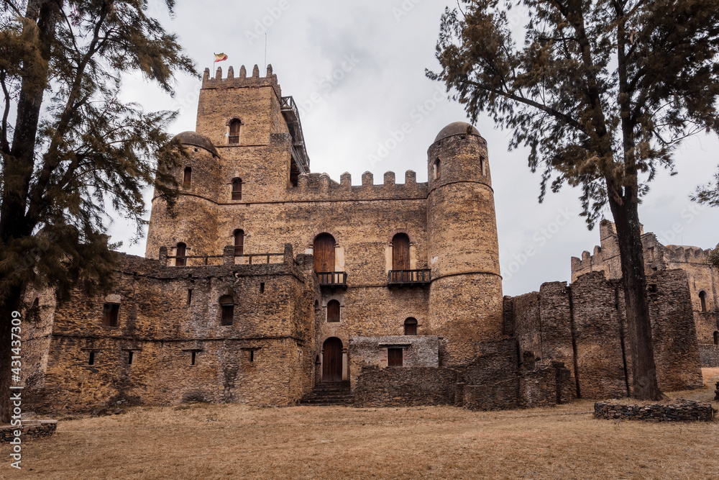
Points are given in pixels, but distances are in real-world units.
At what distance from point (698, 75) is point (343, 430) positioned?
12.8m

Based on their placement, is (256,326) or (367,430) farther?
(256,326)

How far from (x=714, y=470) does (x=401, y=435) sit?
6388 millimetres

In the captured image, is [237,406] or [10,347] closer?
[10,347]

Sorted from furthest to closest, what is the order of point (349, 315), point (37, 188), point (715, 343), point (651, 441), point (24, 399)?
point (715, 343) → point (349, 315) → point (24, 399) → point (37, 188) → point (651, 441)

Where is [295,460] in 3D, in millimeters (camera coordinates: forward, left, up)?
(9641, 1169, -4009)

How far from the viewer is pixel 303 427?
15.1 m

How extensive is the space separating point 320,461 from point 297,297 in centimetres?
1344

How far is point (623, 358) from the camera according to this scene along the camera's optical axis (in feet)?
59.5

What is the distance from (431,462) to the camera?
9102 millimetres

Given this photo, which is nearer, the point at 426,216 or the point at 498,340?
the point at 498,340

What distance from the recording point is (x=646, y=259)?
34.7 meters

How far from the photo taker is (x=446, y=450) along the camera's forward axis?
9961 mm

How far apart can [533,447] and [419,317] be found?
16.9m

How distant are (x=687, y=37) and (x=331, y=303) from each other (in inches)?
753

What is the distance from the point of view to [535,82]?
14.6m

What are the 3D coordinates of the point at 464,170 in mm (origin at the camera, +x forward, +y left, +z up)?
(26359, -5230, 3463)

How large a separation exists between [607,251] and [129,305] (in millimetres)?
29826

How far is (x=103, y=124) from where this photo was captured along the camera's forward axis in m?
12.7

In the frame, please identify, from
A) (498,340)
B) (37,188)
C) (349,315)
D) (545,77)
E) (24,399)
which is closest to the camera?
(37,188)

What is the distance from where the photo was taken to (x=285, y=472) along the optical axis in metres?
8.80

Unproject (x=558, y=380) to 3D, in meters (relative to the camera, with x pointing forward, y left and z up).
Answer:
(17.88, -6.69, -4.72)

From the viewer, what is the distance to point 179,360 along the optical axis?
21.9m
